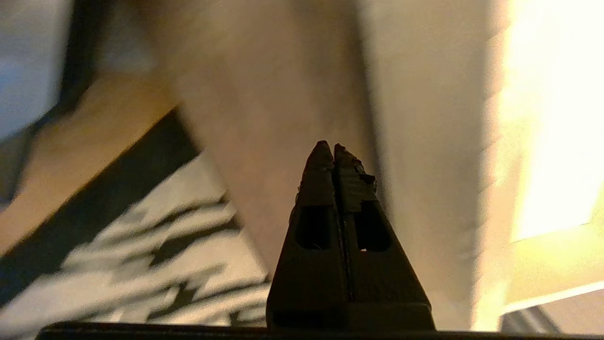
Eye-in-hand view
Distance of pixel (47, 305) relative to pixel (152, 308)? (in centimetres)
About 20.1 centimetres

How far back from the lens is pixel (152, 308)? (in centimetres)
About 69.5 centimetres

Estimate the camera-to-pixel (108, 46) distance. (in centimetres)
About 43.3 centimetres

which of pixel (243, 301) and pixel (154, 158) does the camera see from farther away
Pixel (243, 301)

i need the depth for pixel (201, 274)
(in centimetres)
About 67.3 centimetres

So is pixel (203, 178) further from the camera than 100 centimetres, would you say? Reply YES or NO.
NO

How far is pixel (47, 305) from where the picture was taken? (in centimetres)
About 63.1 centimetres

